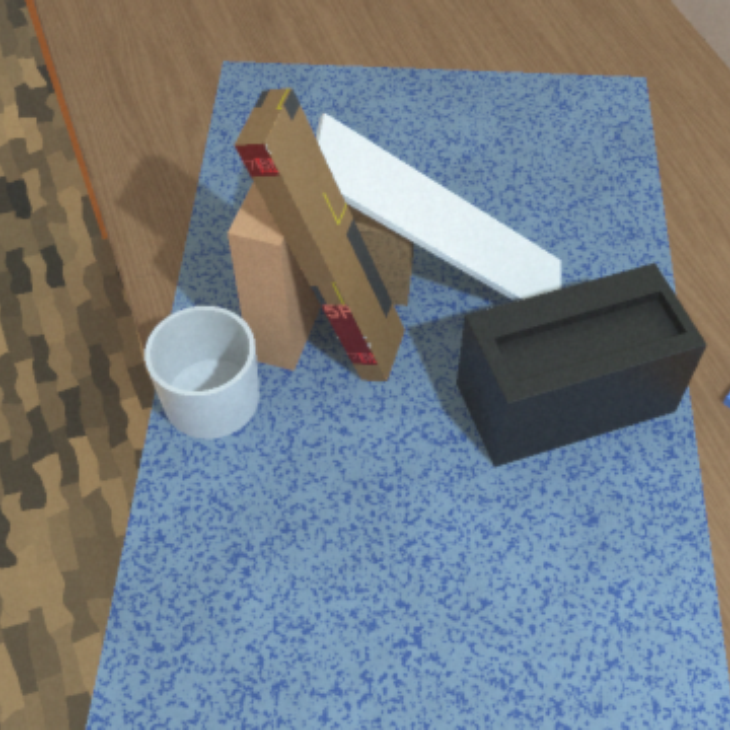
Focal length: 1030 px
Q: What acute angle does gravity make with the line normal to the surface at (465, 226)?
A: roughly 36°
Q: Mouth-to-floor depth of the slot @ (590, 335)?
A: roughly 0.8 centimeters
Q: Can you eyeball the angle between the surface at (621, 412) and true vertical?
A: roughly 0°
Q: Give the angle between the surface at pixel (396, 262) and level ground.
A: roughly 90°
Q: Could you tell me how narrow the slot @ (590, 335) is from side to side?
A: roughly 3.3 centimeters
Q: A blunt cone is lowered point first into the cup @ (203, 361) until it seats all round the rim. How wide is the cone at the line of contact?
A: roughly 6.1 centimeters
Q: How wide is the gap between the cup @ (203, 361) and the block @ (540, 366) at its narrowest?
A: roughly 12.8 centimeters
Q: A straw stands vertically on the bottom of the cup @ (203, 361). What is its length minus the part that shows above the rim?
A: roughly 5.2 centimeters
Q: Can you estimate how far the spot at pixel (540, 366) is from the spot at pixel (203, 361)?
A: roughly 22.6 centimeters
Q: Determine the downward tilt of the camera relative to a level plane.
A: roughly 56°
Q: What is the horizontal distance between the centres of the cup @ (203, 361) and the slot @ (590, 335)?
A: roughly 23.4 centimeters
